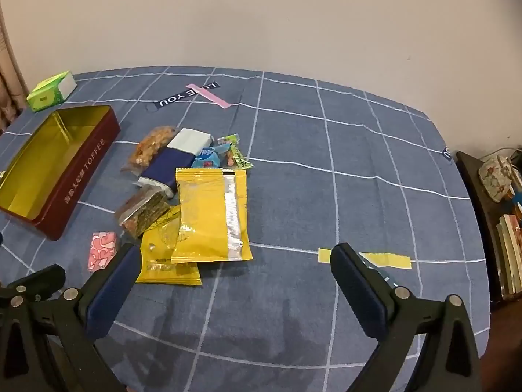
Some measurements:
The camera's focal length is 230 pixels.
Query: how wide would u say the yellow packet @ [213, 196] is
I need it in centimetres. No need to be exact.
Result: The yellow packet @ [213, 196]: about 6 cm.
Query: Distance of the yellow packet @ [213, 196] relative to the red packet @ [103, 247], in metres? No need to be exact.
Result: It's about 0.13 m.
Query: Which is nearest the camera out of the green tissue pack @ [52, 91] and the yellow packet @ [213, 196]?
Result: The yellow packet is closest.
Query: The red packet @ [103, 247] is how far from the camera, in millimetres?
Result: I'd say 205 mm.
